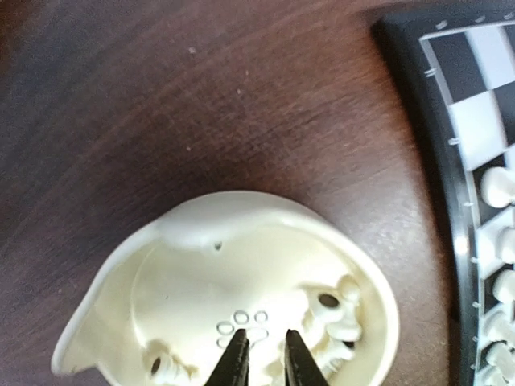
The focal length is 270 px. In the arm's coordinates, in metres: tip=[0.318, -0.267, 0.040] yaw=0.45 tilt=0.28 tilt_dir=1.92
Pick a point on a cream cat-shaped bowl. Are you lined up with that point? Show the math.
Cream cat-shaped bowl: pixel (233, 260)
Going straight down, the gripper lands at: (266, 310)
Error right in the image ≈ -0.014 m
Error up in the image ≈ 0.024 m
Image right, in the arm's axes = (cos(yaw), sin(yaw)) = (cos(0.45), sin(0.45)) = (0.900, 0.435)
Image up, in the arm's axes = (-sin(yaw), cos(yaw)) = (-0.435, 0.900)
Move = error right × image right + error up × image up = -0.014 × (0.900, 0.435) + 0.024 × (-0.435, 0.900) = (-0.023, 0.016) m
Goal = tip + move = (0.318, -0.267) + (-0.023, 0.016) = (0.295, -0.251) m
Distance to move = √((-0.023)² + 0.016²) = 0.028 m
Lined up (within 0.02 m)? 0.028 ≥ 0.02, so no
